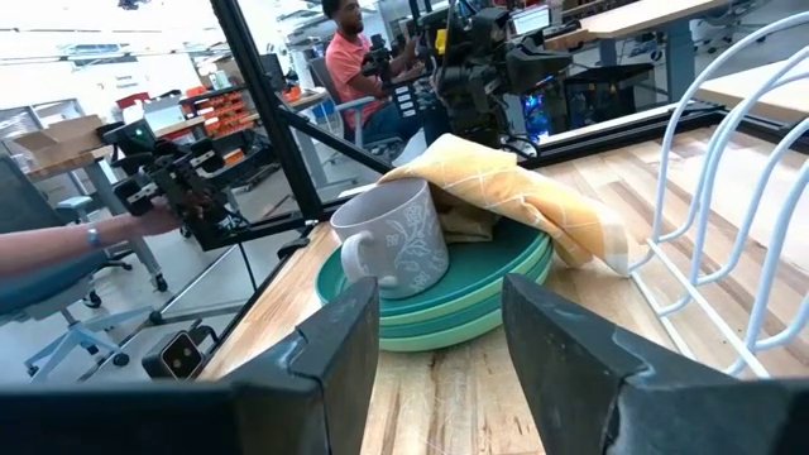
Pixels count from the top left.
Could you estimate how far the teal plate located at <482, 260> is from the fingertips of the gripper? 32 centimetres
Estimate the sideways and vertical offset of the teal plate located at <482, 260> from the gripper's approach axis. right: 7 centimetres and down: 12 centimetres
